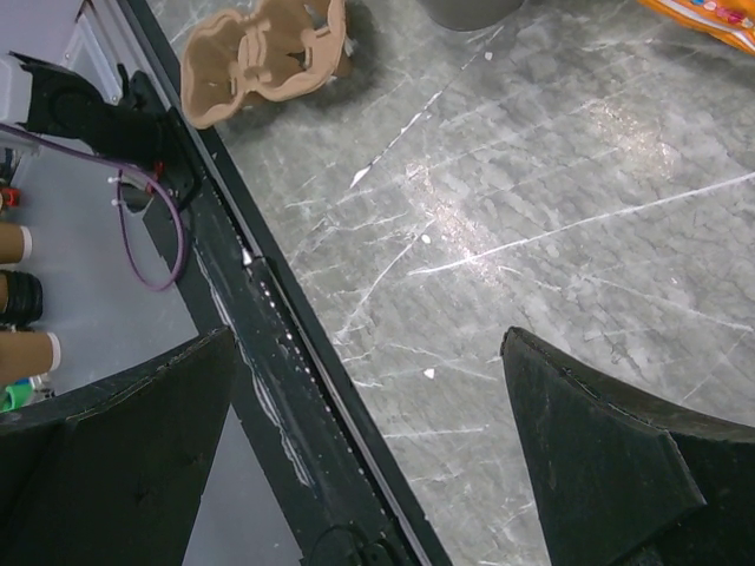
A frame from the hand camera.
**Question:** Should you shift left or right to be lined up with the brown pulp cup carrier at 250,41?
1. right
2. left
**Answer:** 2

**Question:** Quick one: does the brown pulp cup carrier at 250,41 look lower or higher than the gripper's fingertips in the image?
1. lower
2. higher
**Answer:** 2

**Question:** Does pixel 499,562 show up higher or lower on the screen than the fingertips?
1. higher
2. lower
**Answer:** 2

